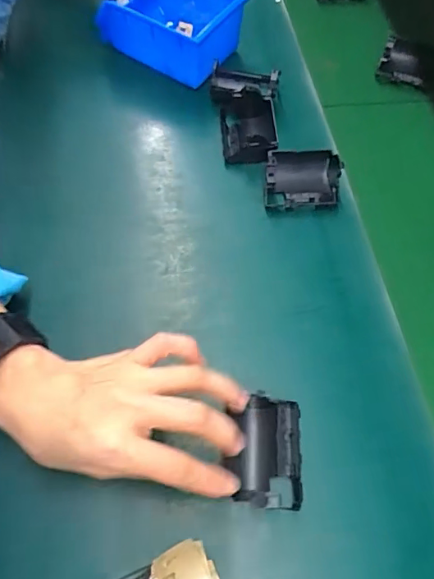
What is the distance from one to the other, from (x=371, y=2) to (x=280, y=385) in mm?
538

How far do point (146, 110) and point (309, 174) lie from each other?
201 mm

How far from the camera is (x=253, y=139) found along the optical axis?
1.487 feet

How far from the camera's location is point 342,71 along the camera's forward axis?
0.57m

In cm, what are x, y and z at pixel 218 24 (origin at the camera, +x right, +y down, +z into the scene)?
(0.2, -27.4, 47.4)

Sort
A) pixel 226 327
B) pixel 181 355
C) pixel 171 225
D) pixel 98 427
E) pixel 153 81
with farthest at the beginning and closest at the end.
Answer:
pixel 153 81, pixel 171 225, pixel 226 327, pixel 181 355, pixel 98 427

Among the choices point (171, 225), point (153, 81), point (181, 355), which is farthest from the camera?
point (153, 81)

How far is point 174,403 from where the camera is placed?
284 mm

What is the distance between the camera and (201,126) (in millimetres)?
500

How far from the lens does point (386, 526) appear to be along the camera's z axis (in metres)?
0.35

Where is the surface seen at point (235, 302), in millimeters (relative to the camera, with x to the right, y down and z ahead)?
(15, 9, 416)

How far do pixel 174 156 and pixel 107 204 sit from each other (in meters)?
0.09

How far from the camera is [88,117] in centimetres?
52.2

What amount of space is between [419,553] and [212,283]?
0.803 feet

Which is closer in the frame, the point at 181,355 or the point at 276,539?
the point at 181,355

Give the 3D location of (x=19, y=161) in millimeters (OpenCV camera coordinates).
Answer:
(-204, -133, 486)

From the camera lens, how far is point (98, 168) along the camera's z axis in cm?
47.8

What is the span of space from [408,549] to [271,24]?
579 mm

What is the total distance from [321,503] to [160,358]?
166mm

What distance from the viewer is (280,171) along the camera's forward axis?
18.01 inches

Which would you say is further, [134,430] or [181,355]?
[181,355]

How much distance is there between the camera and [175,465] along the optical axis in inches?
11.01

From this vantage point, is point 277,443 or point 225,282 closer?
point 277,443
